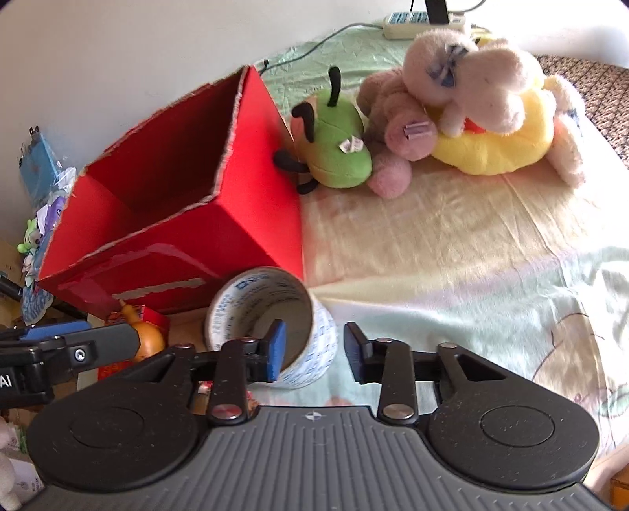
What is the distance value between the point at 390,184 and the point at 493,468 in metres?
0.24

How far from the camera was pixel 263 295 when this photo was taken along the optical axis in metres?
0.22

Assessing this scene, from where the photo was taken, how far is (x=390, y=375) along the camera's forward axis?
0.240 ft

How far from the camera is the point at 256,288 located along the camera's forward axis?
0.706 ft

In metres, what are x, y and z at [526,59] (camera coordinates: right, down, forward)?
(0.141, -0.137, 0.124)

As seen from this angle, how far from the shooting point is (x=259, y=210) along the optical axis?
19.9cm

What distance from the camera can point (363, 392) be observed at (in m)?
0.20

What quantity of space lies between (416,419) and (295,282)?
14.9 cm

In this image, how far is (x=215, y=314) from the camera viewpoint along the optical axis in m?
0.20

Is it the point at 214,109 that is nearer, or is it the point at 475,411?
the point at 475,411

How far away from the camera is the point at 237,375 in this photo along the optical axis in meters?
0.07

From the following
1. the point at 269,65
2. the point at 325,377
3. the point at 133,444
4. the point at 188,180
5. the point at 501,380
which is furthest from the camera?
the point at 269,65

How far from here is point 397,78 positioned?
0.23 metres

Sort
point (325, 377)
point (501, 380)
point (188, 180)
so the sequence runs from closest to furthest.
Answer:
point (501, 380) < point (325, 377) < point (188, 180)

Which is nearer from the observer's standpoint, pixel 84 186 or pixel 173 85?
pixel 84 186

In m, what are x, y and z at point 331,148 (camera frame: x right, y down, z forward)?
(0.011, -0.095, 0.234)

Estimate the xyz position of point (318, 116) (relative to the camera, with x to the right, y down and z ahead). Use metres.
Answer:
(0.000, -0.129, 0.238)

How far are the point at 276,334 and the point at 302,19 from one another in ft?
2.05

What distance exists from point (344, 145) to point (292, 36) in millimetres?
457

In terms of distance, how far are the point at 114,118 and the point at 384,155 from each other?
65.4 cm

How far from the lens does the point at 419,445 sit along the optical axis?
0.05m

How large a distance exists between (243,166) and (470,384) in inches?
7.06

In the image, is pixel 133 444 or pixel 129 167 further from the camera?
pixel 129 167
